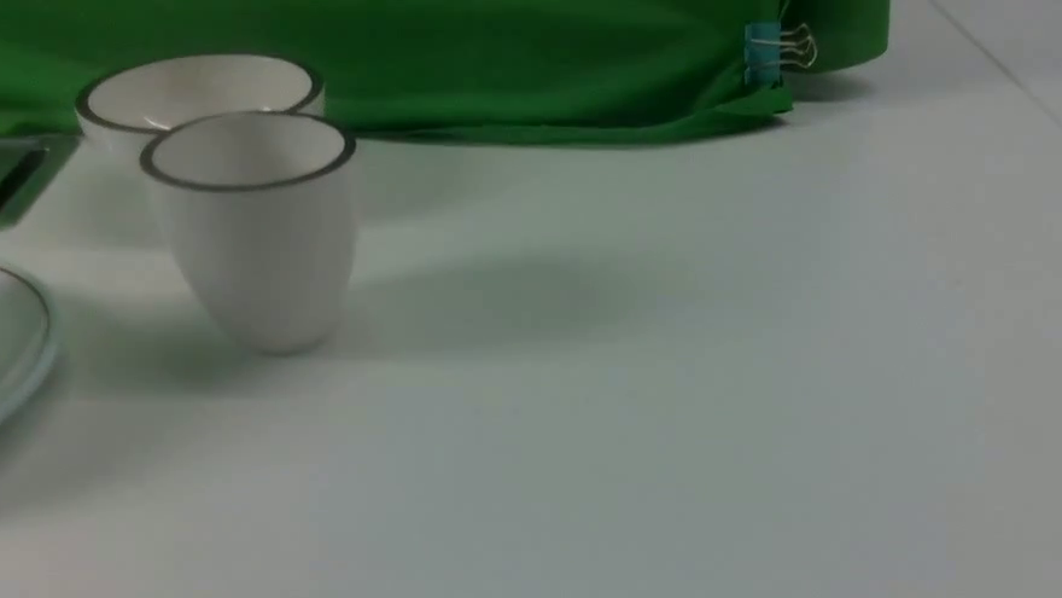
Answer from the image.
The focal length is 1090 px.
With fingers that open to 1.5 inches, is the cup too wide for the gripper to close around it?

Yes

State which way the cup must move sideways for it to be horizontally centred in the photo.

Right

